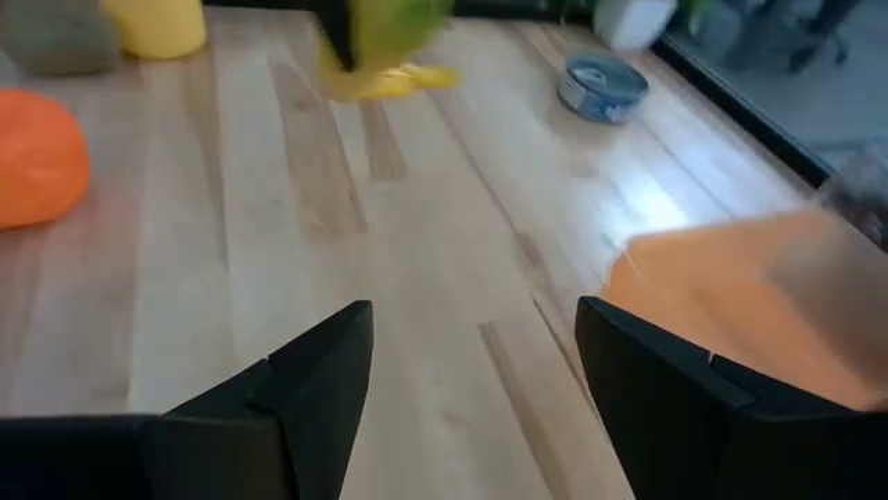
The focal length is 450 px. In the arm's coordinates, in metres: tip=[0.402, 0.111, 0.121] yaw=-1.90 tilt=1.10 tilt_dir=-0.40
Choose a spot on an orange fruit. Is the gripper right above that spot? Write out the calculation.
Orange fruit: at (45, 150)
Spot straight below the gripper: (427, 479)
Error right in the image ~ -0.205 m
Error up in the image ~ 0.130 m
Image right, in the arm's axes = (cos(yaw), sin(yaw)) = (cos(-1.90), sin(-1.90)) = (-0.323, -0.946)
Image up, in the arm's axes = (-sin(yaw), cos(yaw)) = (0.946, -0.323)
Move = error right * image right + error up * image up = -0.205 * (-0.323, -0.946) + 0.130 * (0.946, -0.323) = (0.189, 0.152) m
Goal = tip + move = (0.402, 0.111) + (0.189, 0.152) = (0.591, 0.263) m
Distance to move = sqrt(0.189**2 + 0.152**2) = 0.243 m
Lined up (within 0.02 m)? 0.243 >= 0.02, so no
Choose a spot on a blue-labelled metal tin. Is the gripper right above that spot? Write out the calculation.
Blue-labelled metal tin: at (602, 89)
Spot straight below the gripper: (427, 479)
Error right in the image ~ 0.161 m
Error up in the image ~ 0.345 m
Image right, in the arm's axes = (cos(yaw), sin(yaw)) = (cos(-1.90), sin(-1.90)) = (-0.323, -0.946)
Image up, in the arm's axes = (-sin(yaw), cos(yaw)) = (0.946, -0.323)
Move = error right * image right + error up * image up = 0.161 * (-0.323, -0.946) + 0.345 * (0.946, -0.323) = (0.274, -0.264) m
Goal = tip + move = (0.402, 0.111) + (0.274, -0.264) = (0.676, -0.153) m
Distance to move = sqrt(0.274**2 + (-0.264)**2) = 0.380 m
Lined up (within 0.02 m)? 0.380 >= 0.02, so no
